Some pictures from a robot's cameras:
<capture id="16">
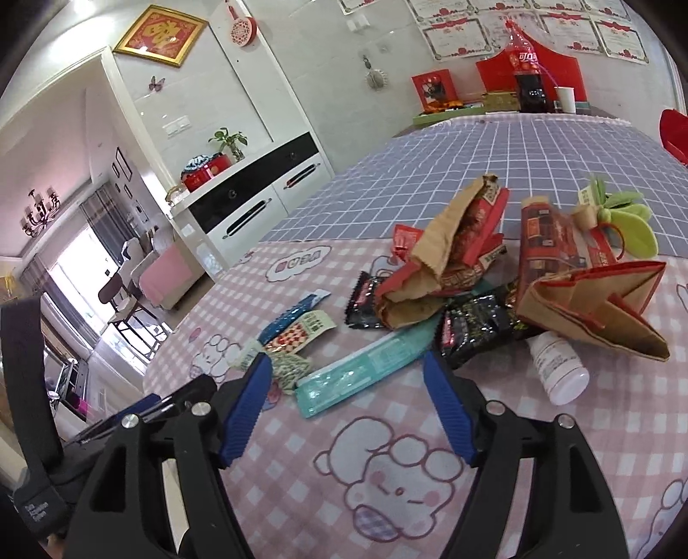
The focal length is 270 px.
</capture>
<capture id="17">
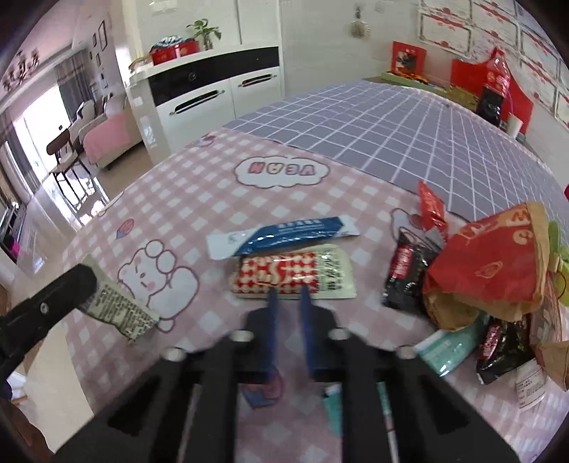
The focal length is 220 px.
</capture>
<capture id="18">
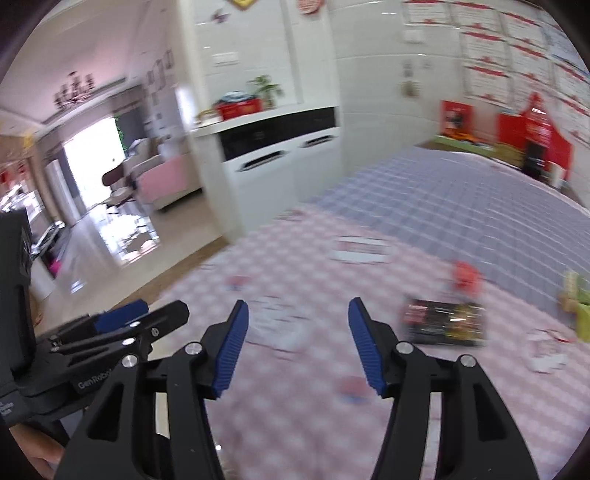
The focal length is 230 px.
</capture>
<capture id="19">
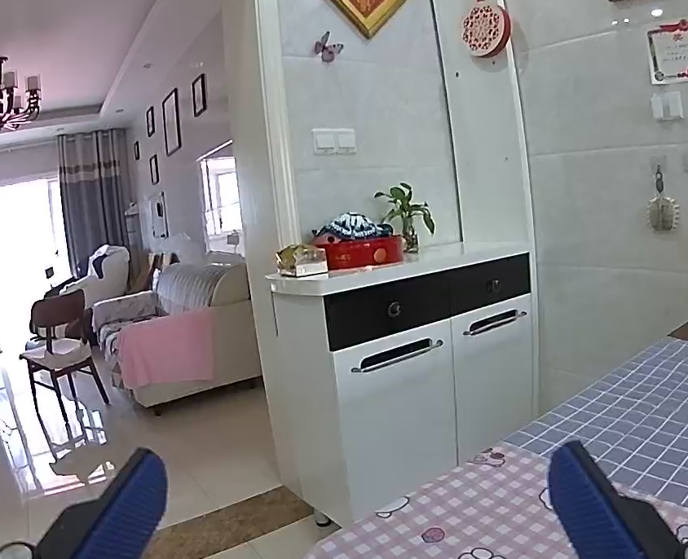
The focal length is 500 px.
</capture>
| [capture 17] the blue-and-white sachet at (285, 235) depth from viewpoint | 147 millimeters |
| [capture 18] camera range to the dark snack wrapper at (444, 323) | 181 millimeters |
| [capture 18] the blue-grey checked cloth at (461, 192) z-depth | 397 millimeters |
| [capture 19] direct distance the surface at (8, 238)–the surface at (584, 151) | 5997 millimeters |
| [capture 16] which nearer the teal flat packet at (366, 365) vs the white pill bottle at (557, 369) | the white pill bottle |
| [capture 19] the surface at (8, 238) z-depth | 5062 millimeters |
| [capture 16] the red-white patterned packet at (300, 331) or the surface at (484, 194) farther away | the red-white patterned packet at (300, 331) |
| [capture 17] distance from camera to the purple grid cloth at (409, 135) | 276 millimeters |
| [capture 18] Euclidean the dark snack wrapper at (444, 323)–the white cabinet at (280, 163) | 1160 millimeters |
